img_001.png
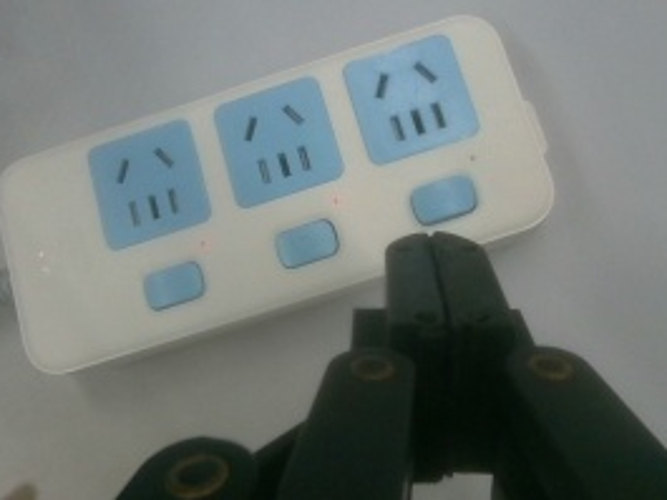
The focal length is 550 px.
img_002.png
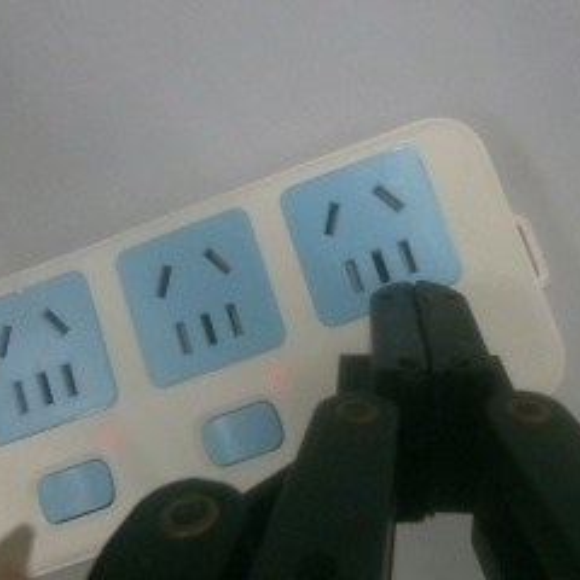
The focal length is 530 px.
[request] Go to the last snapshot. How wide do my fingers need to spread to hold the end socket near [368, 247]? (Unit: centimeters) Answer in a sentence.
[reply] Side to side, the width of the end socket near [368, 247] is about 3.4 cm.
